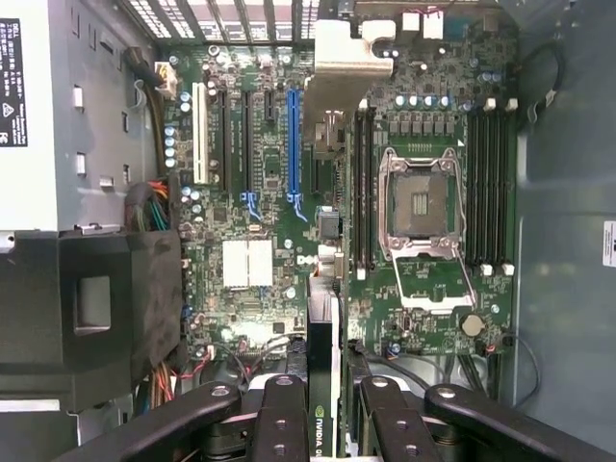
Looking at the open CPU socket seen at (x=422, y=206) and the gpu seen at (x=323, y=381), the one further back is the open CPU socket.
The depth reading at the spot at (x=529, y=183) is 33.7 centimeters.
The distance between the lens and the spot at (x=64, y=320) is 20.1 centimeters.
